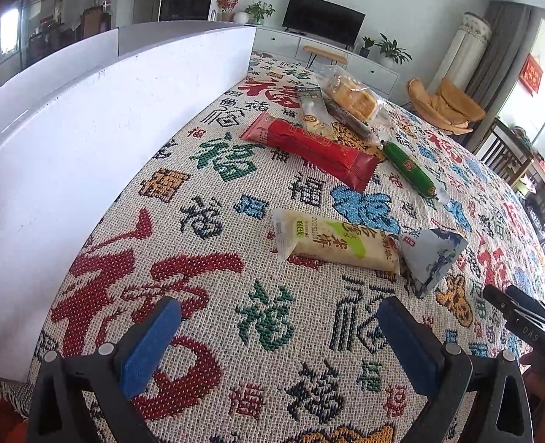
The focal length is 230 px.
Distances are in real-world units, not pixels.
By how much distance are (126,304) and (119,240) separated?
0.046 meters

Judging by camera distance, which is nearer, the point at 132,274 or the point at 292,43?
the point at 132,274

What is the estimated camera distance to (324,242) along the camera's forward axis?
0.493 feet

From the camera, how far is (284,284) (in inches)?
5.70

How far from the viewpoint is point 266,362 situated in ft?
0.368

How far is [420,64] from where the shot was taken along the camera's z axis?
6.105 ft

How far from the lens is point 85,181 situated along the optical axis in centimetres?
11.1

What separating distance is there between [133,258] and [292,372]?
0.391 ft

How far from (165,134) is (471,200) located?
455 mm

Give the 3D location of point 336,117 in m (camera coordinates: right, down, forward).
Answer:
(0.094, -0.155, 0.316)

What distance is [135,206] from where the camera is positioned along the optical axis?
0.505 feet

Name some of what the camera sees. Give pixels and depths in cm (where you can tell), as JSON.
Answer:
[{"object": "narrow strip packet", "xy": [313, 108], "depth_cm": 28.7}, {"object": "white box wall", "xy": [85, 133]}, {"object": "woven cloth", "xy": [214, 350], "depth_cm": 11.1}]

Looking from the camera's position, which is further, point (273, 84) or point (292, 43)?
point (292, 43)

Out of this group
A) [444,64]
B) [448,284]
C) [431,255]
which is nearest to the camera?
[431,255]

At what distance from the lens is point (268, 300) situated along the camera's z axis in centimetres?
13.6

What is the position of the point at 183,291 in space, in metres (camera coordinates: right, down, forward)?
(-0.053, 0.041, 0.127)

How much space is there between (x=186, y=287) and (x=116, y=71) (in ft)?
0.465

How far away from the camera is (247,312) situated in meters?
0.129
